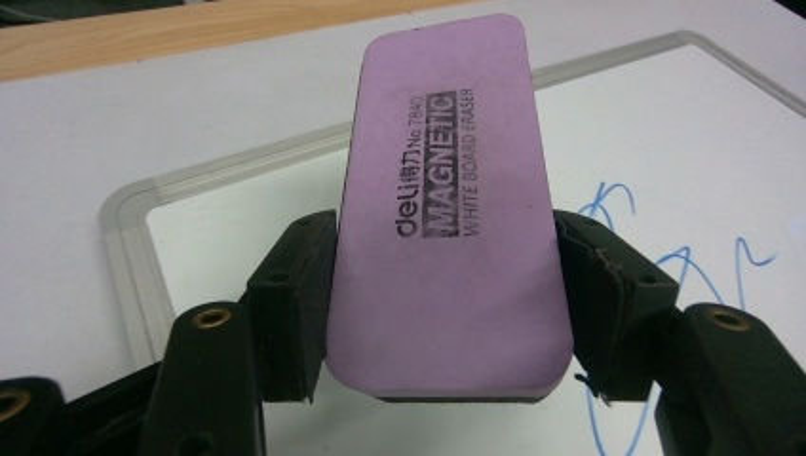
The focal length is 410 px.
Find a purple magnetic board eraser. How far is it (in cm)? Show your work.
Location: (449, 327)
Edges: (343, 208), (550, 208)
Size in pixels = 550 - 343 = 207 px
True size ~ 4.4 cm
Depth = focal length * true size / size in pixels = 410 * 4.4 / 207 = 8.7 cm
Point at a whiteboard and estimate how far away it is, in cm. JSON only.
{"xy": [675, 132], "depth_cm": 27.2}
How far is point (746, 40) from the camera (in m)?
0.373
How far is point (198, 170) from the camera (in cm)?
20.3
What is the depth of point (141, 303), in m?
0.162
